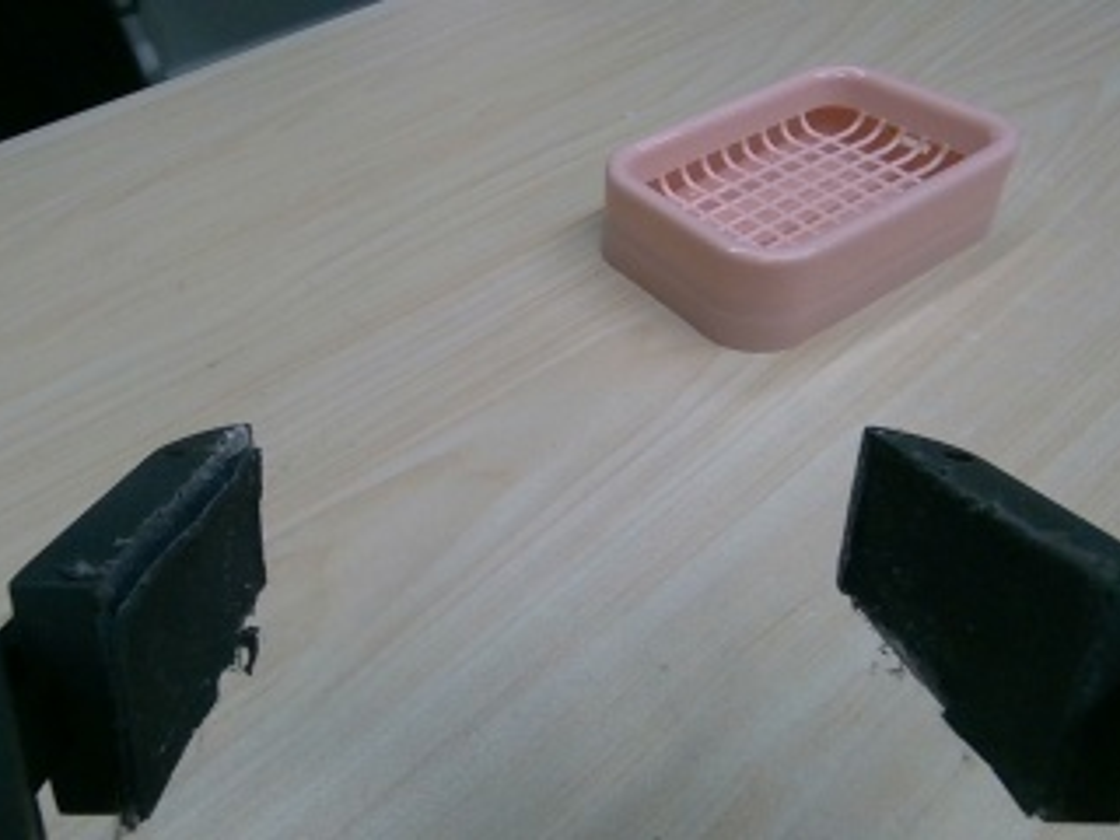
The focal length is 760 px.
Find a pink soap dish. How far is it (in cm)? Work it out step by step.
Position in the image: (799, 201)
Edges: (633, 278), (1000, 123)
Apparent size = sqrt((1000 - 633)^2 + (278 - 123)^2) = 398 px
True size: about 12.9 cm
Depth = focal length * true size / apparent size = 760 * 12.9 / 398 = 24.6 cm
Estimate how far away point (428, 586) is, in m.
0.194
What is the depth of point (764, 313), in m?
0.225
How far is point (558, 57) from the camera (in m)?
0.391
